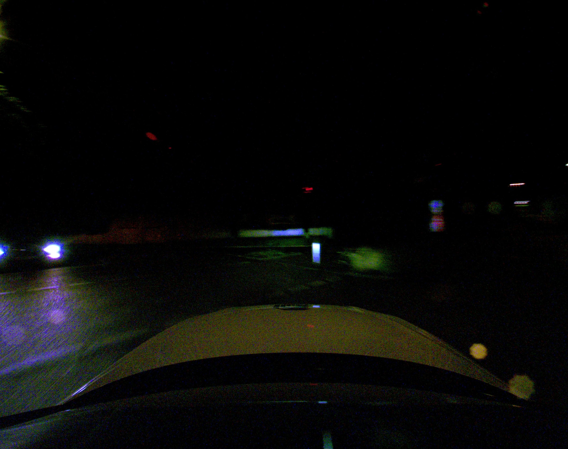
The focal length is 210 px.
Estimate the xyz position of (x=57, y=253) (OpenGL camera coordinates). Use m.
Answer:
(-8.91, -1.14, -8.23)

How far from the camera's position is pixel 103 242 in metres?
26.1

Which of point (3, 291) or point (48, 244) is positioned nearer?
point (3, 291)

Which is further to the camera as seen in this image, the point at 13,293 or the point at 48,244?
the point at 48,244

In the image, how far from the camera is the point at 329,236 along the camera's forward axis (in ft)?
102

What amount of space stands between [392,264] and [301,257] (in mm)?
4431

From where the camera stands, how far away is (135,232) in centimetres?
2643

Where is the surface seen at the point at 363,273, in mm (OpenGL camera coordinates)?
(2175, -1441, -6123)

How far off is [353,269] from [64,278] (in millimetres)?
8975

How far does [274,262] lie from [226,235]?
765 inches

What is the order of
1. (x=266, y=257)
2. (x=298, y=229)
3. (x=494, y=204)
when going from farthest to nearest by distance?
(x=494, y=204)
(x=298, y=229)
(x=266, y=257)

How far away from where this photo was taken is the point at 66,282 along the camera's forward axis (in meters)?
6.15

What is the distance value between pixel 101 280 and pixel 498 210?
41.8m

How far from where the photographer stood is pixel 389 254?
6484mm

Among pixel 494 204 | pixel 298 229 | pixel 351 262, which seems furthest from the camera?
pixel 494 204

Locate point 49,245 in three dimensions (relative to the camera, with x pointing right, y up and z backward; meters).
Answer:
(-9.23, -0.84, -8.22)

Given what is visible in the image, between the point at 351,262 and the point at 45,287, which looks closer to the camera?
the point at 45,287

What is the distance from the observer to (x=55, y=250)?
8.41 meters

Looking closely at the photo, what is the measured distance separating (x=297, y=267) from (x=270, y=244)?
8.14m

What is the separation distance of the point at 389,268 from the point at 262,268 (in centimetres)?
414

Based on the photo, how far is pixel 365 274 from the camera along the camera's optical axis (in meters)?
6.09

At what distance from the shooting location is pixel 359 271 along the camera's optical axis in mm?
6444

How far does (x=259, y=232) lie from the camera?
88.9ft
